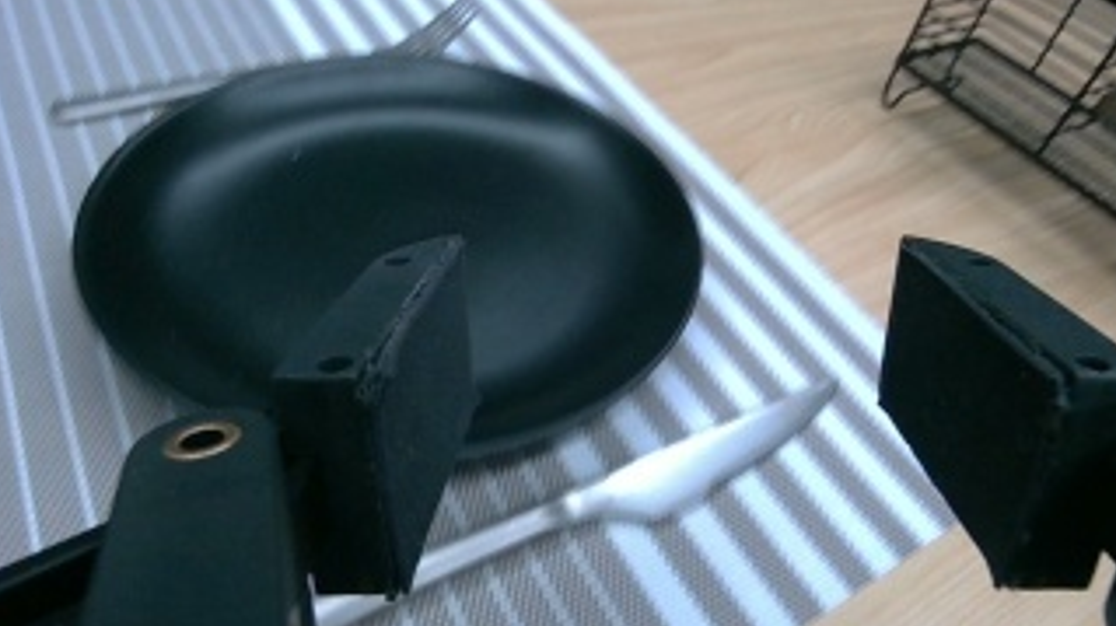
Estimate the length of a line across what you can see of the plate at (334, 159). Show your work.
Real size ≈ 20.6 cm
Opposite edges: (91, 186), (692, 305)
Size in pixels = √((692 - 91)² + (305 - 186)²) = 613 px
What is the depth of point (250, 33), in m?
0.38
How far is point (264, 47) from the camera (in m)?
0.38
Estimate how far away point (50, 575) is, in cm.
6.2
